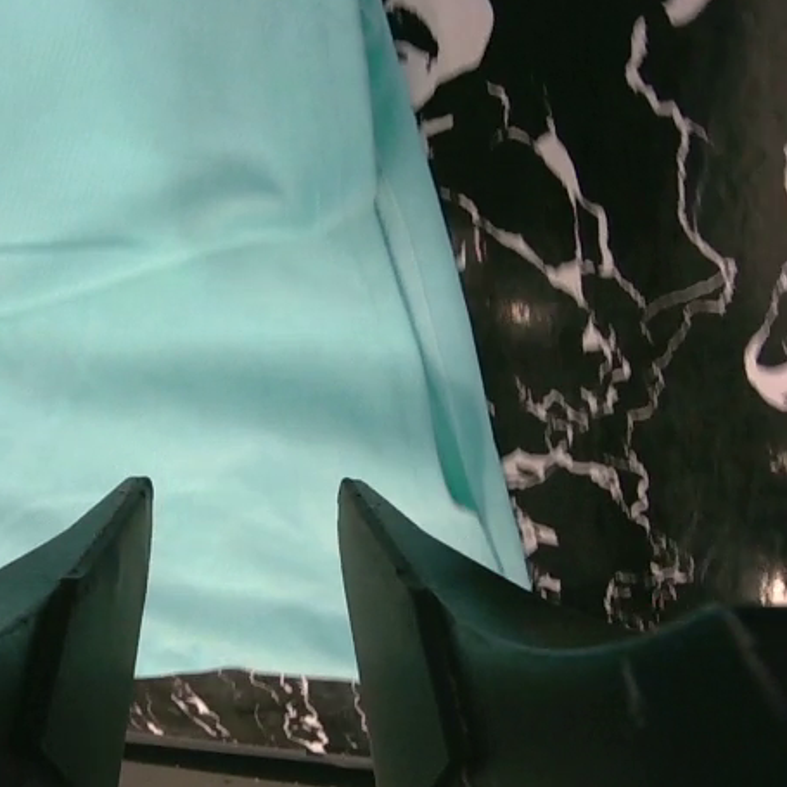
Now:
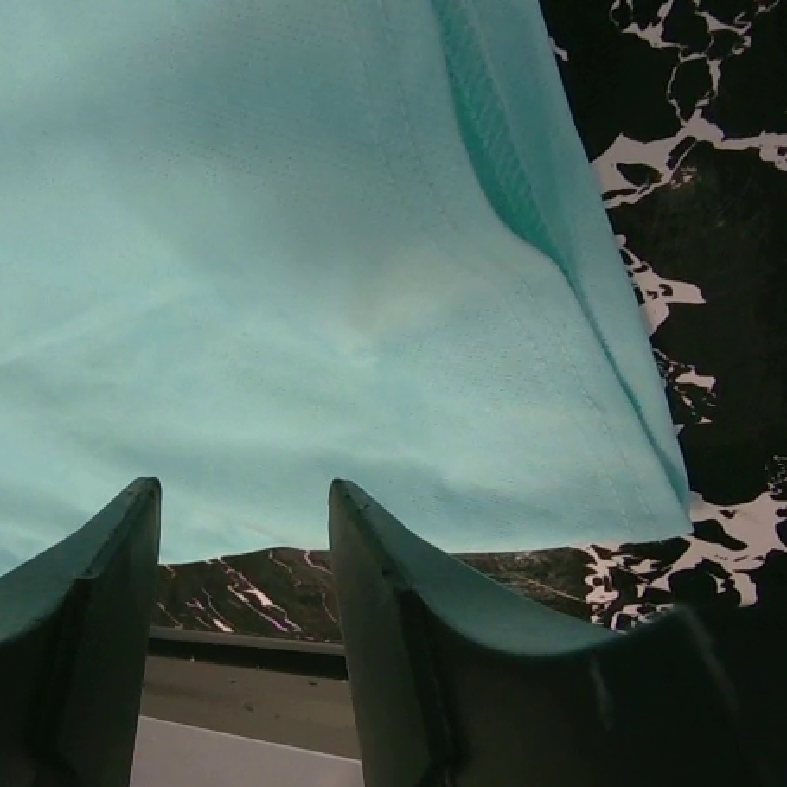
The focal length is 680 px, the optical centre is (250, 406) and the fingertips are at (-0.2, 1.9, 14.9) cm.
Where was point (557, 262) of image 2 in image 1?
[477, 514]
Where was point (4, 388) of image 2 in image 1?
[25, 529]
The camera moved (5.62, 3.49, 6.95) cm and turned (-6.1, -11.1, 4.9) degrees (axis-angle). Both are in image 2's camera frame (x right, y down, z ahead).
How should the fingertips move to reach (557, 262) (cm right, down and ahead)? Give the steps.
In image 1: (477, 514)
Lens distortion: small
Without the rotation = (477, 514) rotated by (6.1, 11.1, -4.9) degrees = (639, 420)
Shift in y = 420 - 262 = 158 px
Pixels from centre = 420 - 406 = 14 px
Depth = (focal length * move down - pixels from centre * move ahead) / shift = (680 * 3.49 - 14 * 6.95) / 158 = (2373.2 - 97.3) / 158 = 2275.9 / 158 = 14.4 cm
Right of the camera = (x - centre x) * depth / focal length = (557 - 250) * 14.4 / 680 = 6.5 cm
Down from the camera = (y - centre y) * depth / focal length = (262 - 406) * 14.4 / 680 = -3.0 cm
Offset = (right, down, depth) - fingertips = (6.5, -3.0, 14.4) - (-0.2, 1.9, 14.9) = (6.7, -4.9, -0.5) cm
Would the fingertips close on that exact spot? no
